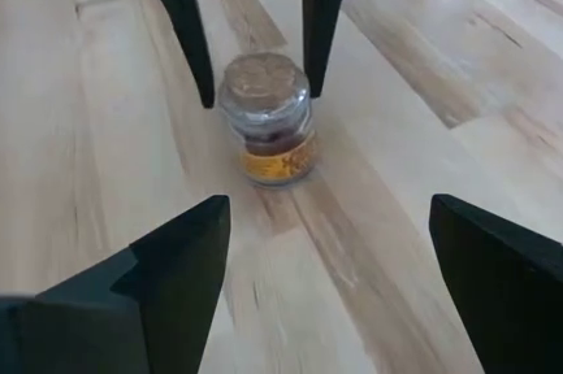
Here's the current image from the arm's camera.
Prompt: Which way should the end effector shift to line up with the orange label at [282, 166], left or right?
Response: left

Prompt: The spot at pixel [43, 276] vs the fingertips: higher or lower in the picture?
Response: lower

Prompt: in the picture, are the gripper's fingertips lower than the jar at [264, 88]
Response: yes

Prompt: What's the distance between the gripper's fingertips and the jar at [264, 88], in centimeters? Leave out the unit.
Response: 8.1

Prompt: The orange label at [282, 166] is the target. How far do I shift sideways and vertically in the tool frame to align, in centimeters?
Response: left by 1.8, then down by 2.2

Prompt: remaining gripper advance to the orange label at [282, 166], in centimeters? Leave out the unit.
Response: 8.4

